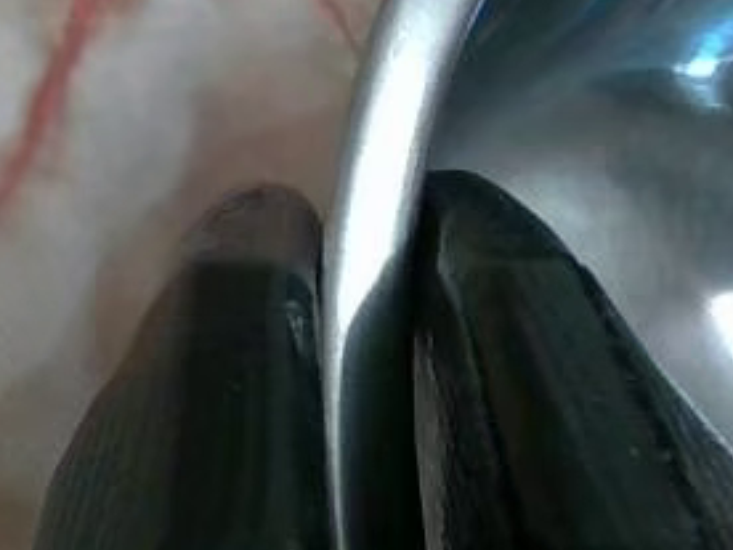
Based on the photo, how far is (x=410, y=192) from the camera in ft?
0.28

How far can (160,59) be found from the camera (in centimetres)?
14.4

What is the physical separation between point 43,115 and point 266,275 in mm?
70

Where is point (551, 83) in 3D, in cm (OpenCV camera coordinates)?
(2.6, -2.7, 15.3)

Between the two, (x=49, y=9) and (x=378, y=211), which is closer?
(x=378, y=211)

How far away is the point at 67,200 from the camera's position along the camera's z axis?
0.13 meters

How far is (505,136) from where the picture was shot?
0.15 metres

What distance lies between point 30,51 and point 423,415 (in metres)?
0.08

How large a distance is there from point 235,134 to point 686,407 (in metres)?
0.09

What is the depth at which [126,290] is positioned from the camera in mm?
132

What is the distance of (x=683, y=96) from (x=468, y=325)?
0.10 metres

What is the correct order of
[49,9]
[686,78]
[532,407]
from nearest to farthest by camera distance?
[532,407]
[49,9]
[686,78]

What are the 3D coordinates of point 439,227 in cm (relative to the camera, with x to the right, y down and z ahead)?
(0.5, -0.4, 8.2)

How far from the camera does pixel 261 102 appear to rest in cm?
15.0

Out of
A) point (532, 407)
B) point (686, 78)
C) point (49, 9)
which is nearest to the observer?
point (532, 407)

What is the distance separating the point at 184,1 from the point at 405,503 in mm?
94

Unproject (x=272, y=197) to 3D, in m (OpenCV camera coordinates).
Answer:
(-0.008, -0.007, 0.094)

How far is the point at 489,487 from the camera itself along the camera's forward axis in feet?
0.22

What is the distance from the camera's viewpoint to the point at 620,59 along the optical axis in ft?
0.51

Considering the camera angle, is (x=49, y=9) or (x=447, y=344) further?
(x=49, y=9)

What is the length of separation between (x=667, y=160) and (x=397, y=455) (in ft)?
0.32

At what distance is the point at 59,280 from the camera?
127 mm

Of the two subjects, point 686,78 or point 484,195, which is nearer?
point 484,195
